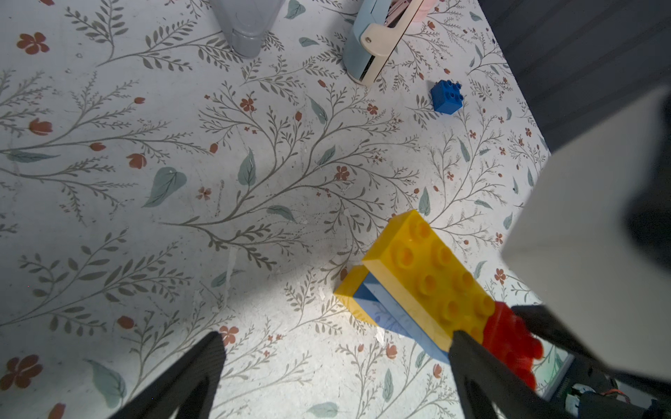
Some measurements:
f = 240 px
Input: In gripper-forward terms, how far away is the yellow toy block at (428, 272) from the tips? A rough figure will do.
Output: About 1 inch.
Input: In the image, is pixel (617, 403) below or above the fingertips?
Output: Pixel (617, 403) appears below the fingertips in the image.
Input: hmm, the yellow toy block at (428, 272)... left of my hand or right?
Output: Right.
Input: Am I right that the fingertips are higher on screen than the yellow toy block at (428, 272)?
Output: No.
